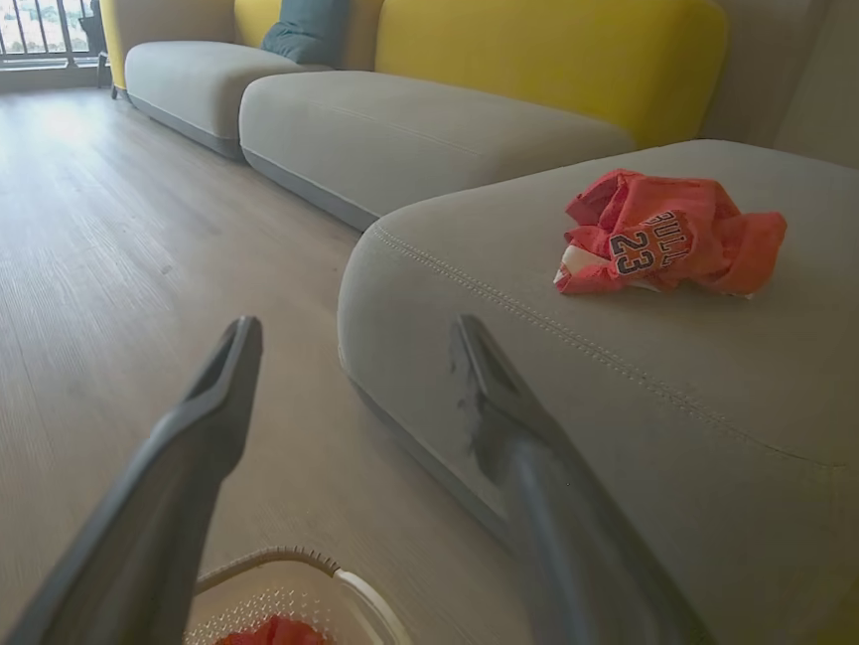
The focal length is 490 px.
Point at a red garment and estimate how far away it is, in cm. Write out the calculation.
Position in the image: (665, 229)
Edge pixels: (670, 288), (671, 178)
Size in the image = sqrt((671 - 670)**2 + (288 - 178)**2) = 110 px
Actual size ~ 10.1 cm
Distance from the camera = focal length * actual size / size in the image = 490 * 10.1 / 110 = 45.0 cm
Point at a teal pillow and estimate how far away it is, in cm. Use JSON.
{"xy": [308, 32], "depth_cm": 183.4}
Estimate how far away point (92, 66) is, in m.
3.00
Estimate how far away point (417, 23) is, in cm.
167.2
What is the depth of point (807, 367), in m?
0.37
